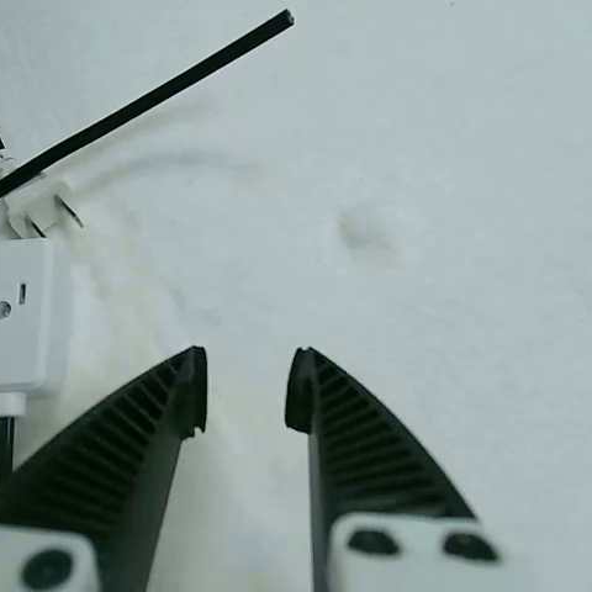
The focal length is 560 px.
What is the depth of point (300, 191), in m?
0.20
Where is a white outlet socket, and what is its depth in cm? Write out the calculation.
Pixel: (14, 315)
Edge pixels: (13, 239), (13, 391)
Size in the image = 391 − 239 = 152 px
True size ≈ 4.8 cm
Depth = focal length × true size / size in the image = 560 × 4.8 / 152 = 17.7 cm
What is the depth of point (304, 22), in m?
0.23
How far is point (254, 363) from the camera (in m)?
0.18
